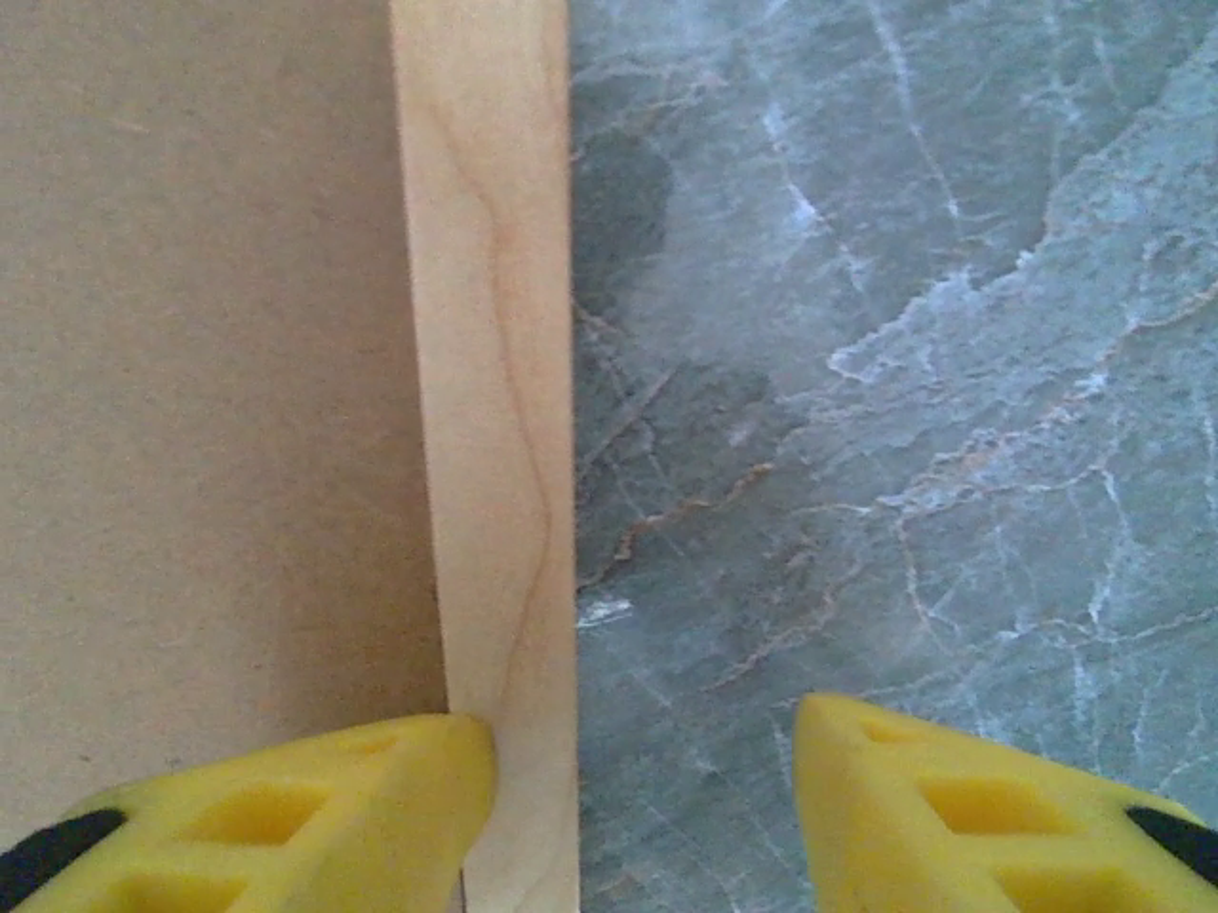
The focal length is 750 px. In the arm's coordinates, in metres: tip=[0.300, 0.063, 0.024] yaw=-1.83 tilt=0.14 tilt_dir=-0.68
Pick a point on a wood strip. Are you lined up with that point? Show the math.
Wood strip: pixel (480, 61)
Going straight down, the gripper lands at: (614, 671)
Error right in the image ≈ -0.013 m
Error up in the image ≈ 0.075 m
Image right, in the arm's axes = (cos(yaw), sin(yaw)) = (cos(-1.83), sin(-1.83)) = (-0.256, -0.967)
Image up, in the arm's axes = (-sin(yaw), cos(yaw)) = (0.967, -0.256)
Move = error right * image right + error up * image up = -0.013 * (-0.256, -0.967) + 0.075 * (0.967, -0.256) = (0.076, -0.007) m
New position = tip + move = (0.300, 0.063) + (0.076, -0.007) = (0.376, 0.056) m
Distance to move = sqrt(0.076^2 + (-0.007)^2) = 0.076 m
Lined up (within 0.02 m)? 0.076 >= 0.02, so no
